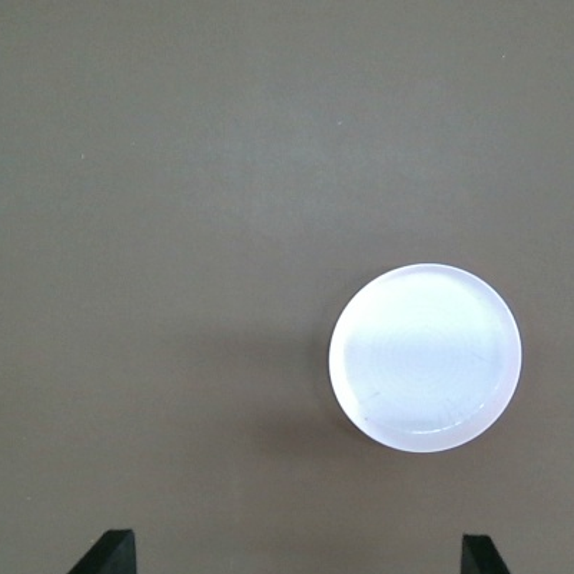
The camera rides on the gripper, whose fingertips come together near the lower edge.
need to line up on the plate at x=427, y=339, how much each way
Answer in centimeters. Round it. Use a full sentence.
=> Relative to where the gripper currently aims, the plate lies 10 cm to the right and 2 cm up.
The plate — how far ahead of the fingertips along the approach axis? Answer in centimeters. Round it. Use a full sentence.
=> Depth-wise, along the approach, the plate lies in front of the fingers by 38 cm.
